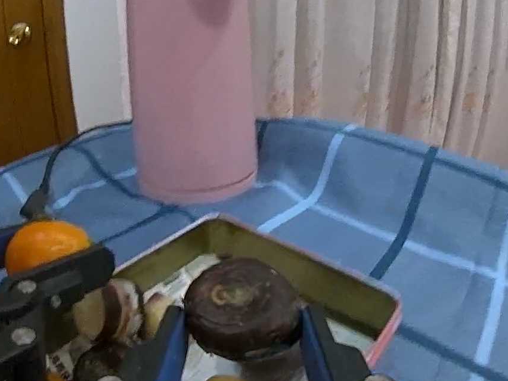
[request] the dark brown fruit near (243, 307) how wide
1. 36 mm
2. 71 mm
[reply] 1. 36 mm
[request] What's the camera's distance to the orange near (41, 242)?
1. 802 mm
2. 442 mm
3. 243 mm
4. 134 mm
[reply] 4. 134 mm
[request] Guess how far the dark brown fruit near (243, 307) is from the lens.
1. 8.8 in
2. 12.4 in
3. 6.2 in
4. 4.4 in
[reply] 4. 4.4 in
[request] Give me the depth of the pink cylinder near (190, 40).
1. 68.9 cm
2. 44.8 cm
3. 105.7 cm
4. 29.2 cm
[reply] 4. 29.2 cm
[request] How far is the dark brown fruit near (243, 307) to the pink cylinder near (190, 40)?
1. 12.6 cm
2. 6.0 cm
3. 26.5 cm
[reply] 3. 26.5 cm
